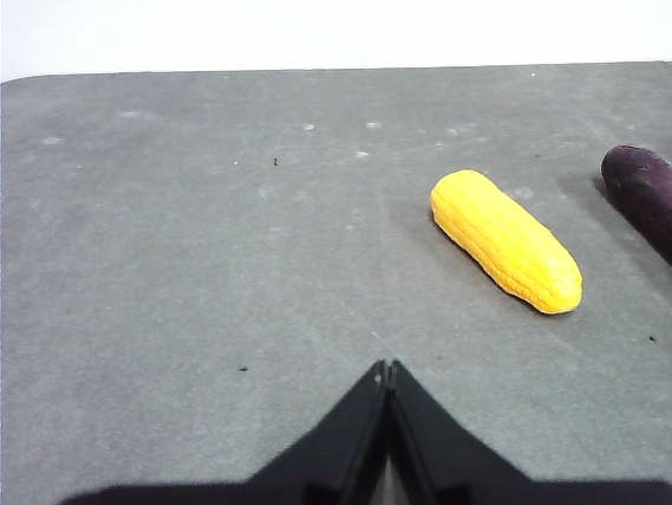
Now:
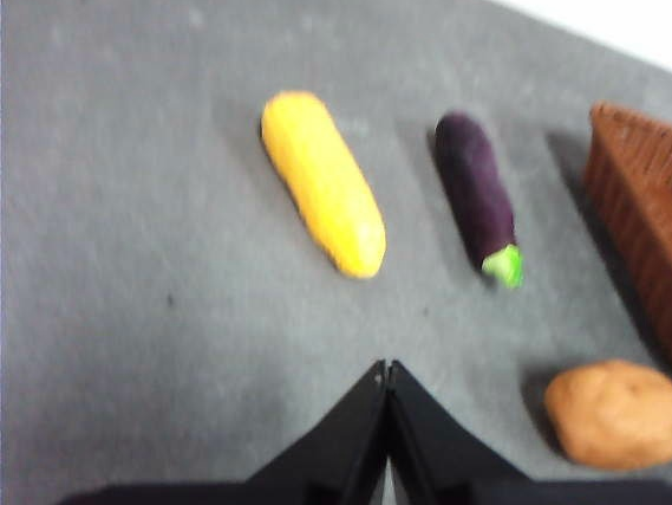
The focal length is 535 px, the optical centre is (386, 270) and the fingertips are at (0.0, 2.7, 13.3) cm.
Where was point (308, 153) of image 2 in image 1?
[479, 212]
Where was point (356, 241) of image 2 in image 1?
[546, 273]
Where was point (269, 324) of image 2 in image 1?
[483, 374]
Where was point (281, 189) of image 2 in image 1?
[462, 256]
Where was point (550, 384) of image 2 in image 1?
out of view
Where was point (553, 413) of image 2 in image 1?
out of view
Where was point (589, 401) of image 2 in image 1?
out of view
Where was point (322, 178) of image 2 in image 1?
[498, 228]
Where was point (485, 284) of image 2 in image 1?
out of view
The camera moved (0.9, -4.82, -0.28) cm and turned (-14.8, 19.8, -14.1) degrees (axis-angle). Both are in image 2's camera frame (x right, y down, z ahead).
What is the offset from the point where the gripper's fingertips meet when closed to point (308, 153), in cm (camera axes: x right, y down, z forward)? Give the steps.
In image 1: (479, 212)
Lens distortion: small
Corrected for the turn = (479, 212) rotated by (14.8, -19.8, 14.1) degrees = (323, 68)
Parallax in y = 68 - 153 = -85 px
Pixels from centre = 68 - 270 = -202 px
Depth = (focal length * move down - pixels from centre * move ahead) / parallax = (535 * (-4.82) - (-202) * (-0.28)) / (-85) = (-2578.7 - 56.56) / (-85) = -2635.26 / (-85) = 31.0 cm
Right of the camera = (x - centre x) * depth / focal length = (308 - 386) * 31.0 / 535 = -4.5 cm
Down from the camera = (y - centre y) * depth / focal length = (153 - 270) * 31.0 / 535 = -6.8 cm
Offset = (right, down, depth) - fingertips = (-4.5, -6.8, 31.0) - (0.0, 2.7, 13.3) = (-4.5, -9.5, 17.7) cm
Would closing now pinch that exact spot? no
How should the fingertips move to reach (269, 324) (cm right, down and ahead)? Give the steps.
In image 1: (483, 374)
Lens distortion: small
Corrected for the turn = (483, 374) rotated by (14.8, -19.8, 14.1) degrees = (286, 232)
Parallax in y = 232 - 324 = -92 px
Pixels from centre = 232 - 270 = -38 px
Depth = (focal length * move down - pixels from centre * move ahead) / parallax = (535 * (-4.82) - (-38) * (-0.28)) / (-92) = (-2578.7 - 10.64) / (-92) = -2589.34 / (-92) = 28.1 cm
Right of the camera = (x - centre x) * depth / focal length = (269 - 386) * 28.1 / 535 = -6.1 cm
Down from the camera = (y - centre y) * depth / focal length = (324 - 270) * 28.1 / 535 = 2.8 cm
Offset = (right, down, depth) - fingertips = (-6.1, 2.8, 28.1) - (0.0, 2.7, 13.3) = (-6.1, 0.1, 14.8) cm
Would closing now pinch that exact spot? no
